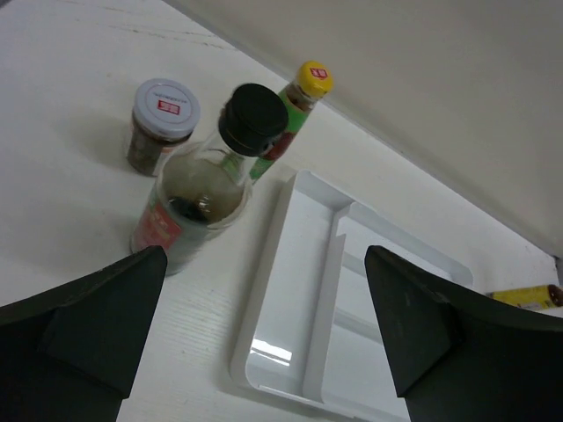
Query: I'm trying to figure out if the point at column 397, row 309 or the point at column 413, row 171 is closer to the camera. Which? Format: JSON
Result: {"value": "point at column 397, row 309"}
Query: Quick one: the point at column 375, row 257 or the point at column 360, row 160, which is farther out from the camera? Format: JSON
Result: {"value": "point at column 360, row 160"}
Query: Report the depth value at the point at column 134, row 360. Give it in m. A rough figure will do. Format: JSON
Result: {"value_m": 0.12}
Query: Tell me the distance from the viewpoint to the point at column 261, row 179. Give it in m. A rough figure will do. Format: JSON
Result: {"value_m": 0.47}
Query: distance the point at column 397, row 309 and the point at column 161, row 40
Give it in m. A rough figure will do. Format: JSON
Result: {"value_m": 0.50}
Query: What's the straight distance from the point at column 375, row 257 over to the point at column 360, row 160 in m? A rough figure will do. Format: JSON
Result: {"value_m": 0.47}
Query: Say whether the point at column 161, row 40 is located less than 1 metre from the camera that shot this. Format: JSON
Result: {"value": true}
